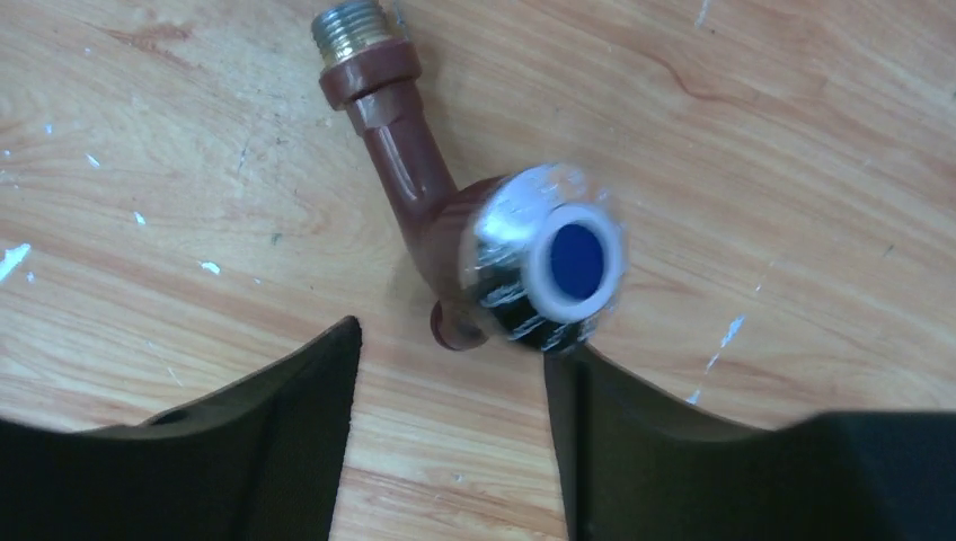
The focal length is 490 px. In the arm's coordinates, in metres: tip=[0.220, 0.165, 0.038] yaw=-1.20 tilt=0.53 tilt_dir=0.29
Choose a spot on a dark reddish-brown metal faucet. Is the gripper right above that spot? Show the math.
Dark reddish-brown metal faucet: pixel (512, 239)
Spot straight below the gripper: (453, 297)
Error right in the image ≈ 0.010 m
Error up in the image ≈ 0.043 m
Image right, in the arm's axes = (cos(yaw), sin(yaw)) = (cos(-1.20), sin(-1.20)) = (0.362, -0.932)
Image up, in the arm's axes = (-sin(yaw), cos(yaw)) = (0.932, 0.362)
Move = error right * image right + error up * image up = 0.010 * (0.362, -0.932) + 0.043 * (0.932, 0.362) = (0.044, 0.006) m
Target = tip + move = (0.220, 0.165) + (0.044, 0.006) = (0.264, 0.171) m
Distance to move = sqrt(0.044^2 + 0.006^2) = 0.044 m
Lined up (within 0.02 m)? 0.044 >= 0.02, so no
